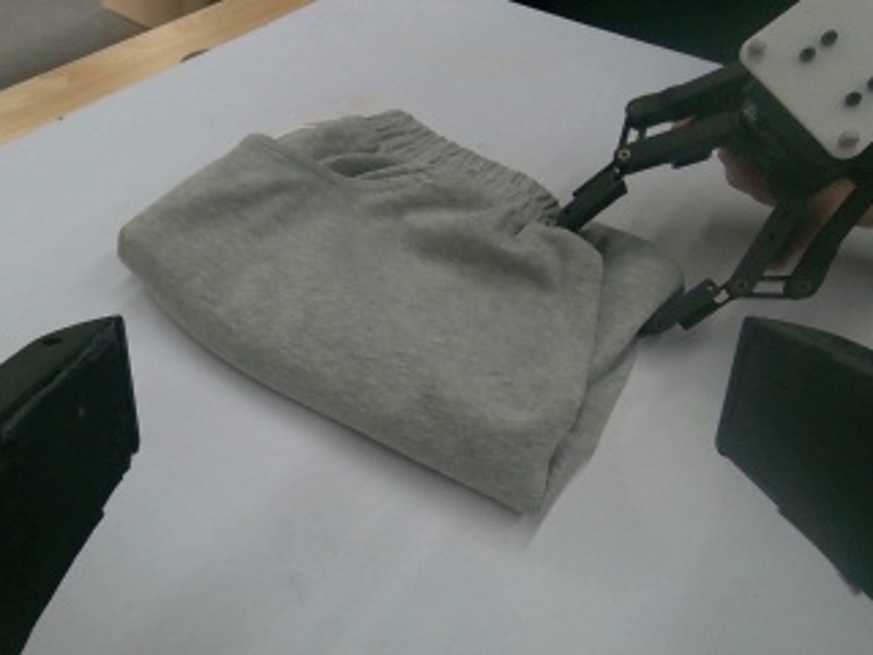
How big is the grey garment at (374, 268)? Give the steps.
Real size ≈ 22.1 cm
Endpoints: (195, 177), (618, 394)
Size in the image = sqrt((618 - 195)^2 + (394 - 177)^2) = 475 px
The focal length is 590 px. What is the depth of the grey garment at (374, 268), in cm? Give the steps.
Distance from the camera = focal length * real size / size in the image = 590 * 22.1 / 475 = 27.5 cm
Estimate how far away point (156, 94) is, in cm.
42.0
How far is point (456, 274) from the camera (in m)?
0.289
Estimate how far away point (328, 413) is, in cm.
24.2
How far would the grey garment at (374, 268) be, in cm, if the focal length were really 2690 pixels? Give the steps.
Distance from the camera = focal length * real size / size in the image = 2690 * 22.1 / 475 = 125.2 cm
